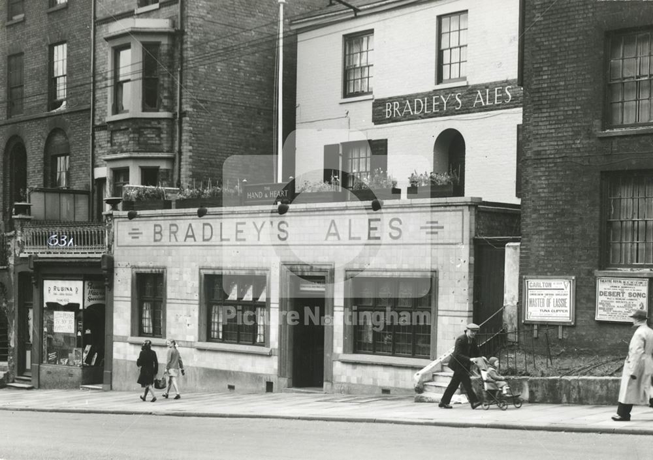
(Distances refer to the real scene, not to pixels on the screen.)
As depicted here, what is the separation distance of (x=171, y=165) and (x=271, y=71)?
4.86 metres

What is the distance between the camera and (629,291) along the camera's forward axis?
1808 cm

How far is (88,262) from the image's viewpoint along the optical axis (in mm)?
29141

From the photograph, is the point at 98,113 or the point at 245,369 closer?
the point at 245,369

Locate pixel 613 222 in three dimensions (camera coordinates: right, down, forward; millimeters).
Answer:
(5767, -144, 18750)

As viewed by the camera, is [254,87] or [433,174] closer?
[433,174]

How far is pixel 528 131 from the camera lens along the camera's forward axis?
1958 centimetres

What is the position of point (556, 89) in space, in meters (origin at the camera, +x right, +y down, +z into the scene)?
(4.74, -2.91, 19.23)

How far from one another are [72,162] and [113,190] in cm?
329

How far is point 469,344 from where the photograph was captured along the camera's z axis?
56.8 ft

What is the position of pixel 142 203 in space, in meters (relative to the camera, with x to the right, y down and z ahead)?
(-5.43, -0.77, 27.45)

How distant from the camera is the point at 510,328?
19906mm

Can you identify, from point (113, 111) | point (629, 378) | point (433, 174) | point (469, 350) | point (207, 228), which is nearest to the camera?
point (629, 378)

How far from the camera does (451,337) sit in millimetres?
20578

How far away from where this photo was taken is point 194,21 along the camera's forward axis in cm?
2958

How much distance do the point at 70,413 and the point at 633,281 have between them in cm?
1396

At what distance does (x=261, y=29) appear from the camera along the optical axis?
31.2m

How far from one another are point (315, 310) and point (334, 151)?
20.4ft

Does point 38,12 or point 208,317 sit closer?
point 208,317

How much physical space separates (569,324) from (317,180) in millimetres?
11388

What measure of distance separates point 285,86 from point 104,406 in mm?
12797

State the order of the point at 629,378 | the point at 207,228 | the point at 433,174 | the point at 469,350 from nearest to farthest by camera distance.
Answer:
the point at 629,378
the point at 469,350
the point at 433,174
the point at 207,228

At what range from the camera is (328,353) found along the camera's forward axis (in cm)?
2284
